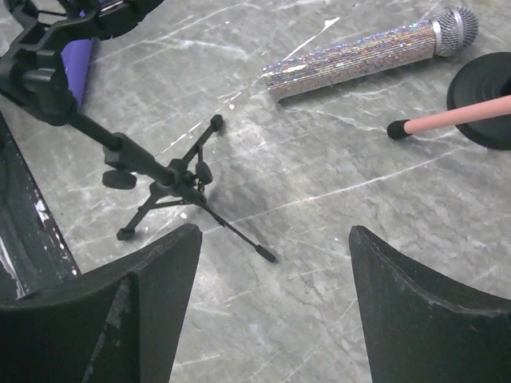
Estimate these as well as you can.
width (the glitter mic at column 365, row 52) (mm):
39
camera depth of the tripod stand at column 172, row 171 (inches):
11.9
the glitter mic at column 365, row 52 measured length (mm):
228
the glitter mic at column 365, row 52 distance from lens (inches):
14.6
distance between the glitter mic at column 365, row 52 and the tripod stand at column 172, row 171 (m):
0.236
